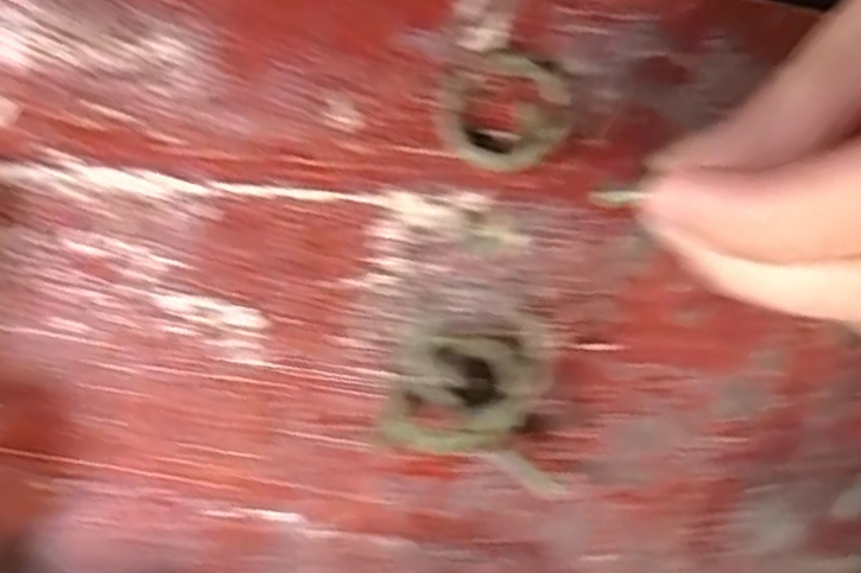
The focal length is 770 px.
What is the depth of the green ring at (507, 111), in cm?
15.3
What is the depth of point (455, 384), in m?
0.13
